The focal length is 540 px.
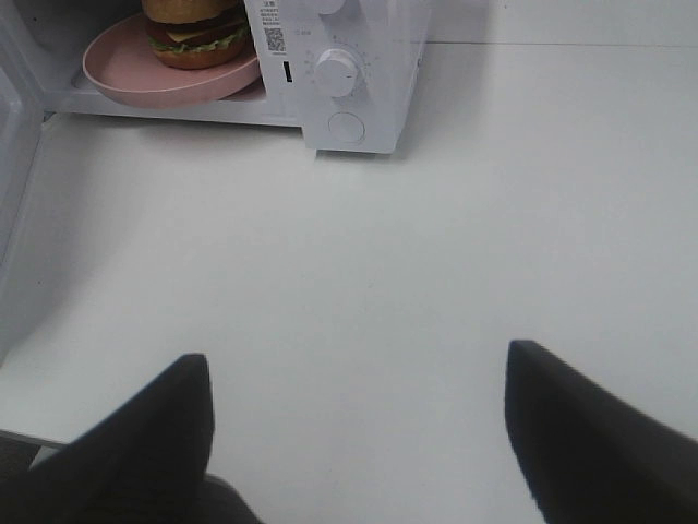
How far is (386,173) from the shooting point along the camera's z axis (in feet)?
1.779

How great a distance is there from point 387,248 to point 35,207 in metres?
0.363

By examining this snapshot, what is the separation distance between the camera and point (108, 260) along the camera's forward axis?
1.634 ft

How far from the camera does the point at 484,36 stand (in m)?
0.701

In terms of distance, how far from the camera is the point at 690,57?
0.629 m

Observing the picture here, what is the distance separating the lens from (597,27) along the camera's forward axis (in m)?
0.689

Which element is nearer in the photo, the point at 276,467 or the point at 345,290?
the point at 276,467

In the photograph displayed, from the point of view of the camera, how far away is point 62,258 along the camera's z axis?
50.6 cm

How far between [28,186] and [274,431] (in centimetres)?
40.0

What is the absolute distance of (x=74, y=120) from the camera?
65.7 cm

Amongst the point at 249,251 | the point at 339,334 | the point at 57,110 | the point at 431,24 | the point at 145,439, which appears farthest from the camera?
the point at 431,24

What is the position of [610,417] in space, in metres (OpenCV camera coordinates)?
(0.040, 0.027, 0.085)

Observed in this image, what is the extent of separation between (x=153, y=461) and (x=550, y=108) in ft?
1.921

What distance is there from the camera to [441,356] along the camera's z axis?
40.1cm

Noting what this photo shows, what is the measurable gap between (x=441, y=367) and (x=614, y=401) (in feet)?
1.030

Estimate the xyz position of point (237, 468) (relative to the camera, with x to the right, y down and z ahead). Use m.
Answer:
(-0.074, 0.149, 0.361)

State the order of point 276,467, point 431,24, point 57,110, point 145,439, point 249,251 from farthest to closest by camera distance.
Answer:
point 431,24
point 57,110
point 249,251
point 276,467
point 145,439

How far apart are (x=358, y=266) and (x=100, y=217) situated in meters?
0.265

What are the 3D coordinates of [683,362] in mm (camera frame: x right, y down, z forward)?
(231, 84, 381)

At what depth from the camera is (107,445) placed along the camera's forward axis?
0.081 metres

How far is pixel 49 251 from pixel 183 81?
8.34 inches

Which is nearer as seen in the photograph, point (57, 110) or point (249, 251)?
point (249, 251)

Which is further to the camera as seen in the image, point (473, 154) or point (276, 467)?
point (473, 154)
